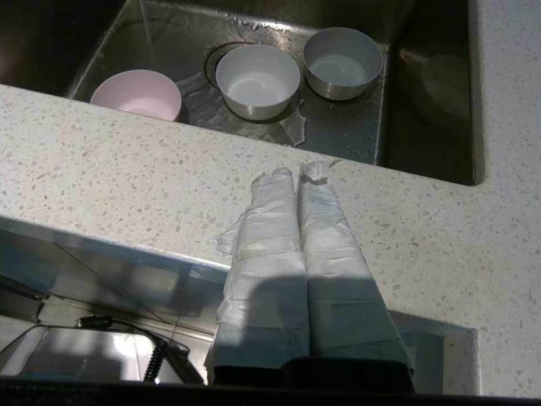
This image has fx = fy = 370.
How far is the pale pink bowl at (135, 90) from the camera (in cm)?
50.4
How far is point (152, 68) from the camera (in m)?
0.582
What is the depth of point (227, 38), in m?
0.610
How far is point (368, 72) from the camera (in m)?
0.568
